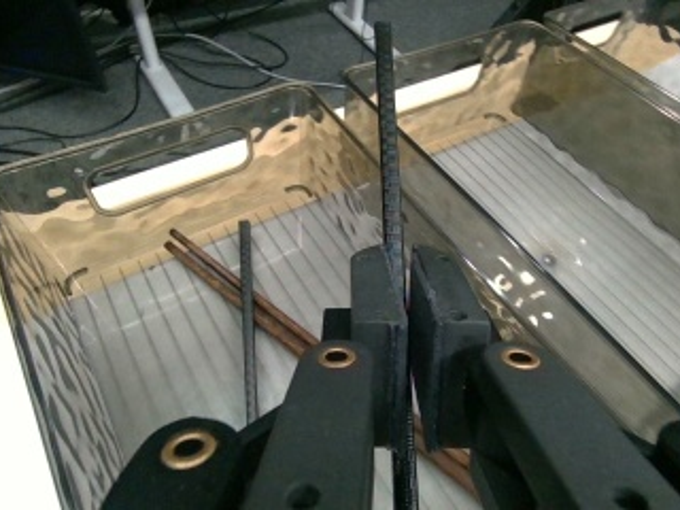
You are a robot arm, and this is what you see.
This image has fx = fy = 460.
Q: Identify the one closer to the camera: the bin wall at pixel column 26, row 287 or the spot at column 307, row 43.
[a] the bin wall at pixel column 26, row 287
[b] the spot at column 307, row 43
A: a
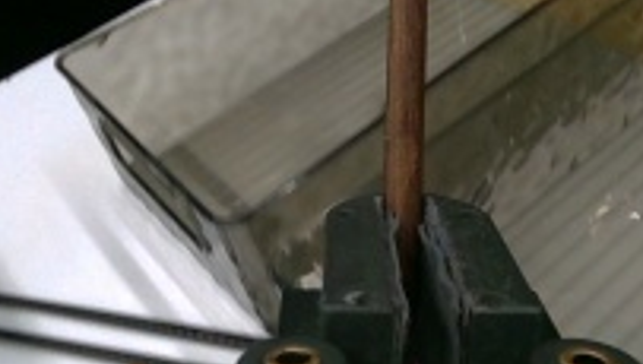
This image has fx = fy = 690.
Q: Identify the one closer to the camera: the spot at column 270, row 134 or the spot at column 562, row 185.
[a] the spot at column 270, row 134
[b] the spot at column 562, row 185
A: b
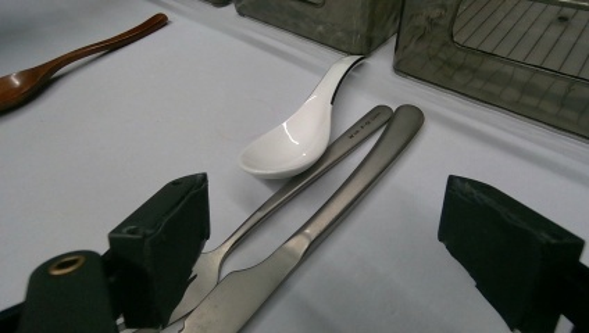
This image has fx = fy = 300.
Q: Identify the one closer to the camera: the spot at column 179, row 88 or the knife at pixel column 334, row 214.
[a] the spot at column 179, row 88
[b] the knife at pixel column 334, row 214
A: b
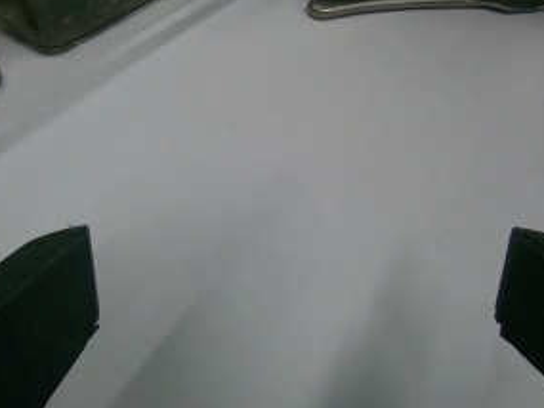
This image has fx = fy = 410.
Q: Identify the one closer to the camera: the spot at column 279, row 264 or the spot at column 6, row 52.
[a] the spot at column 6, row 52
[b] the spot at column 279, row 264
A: b
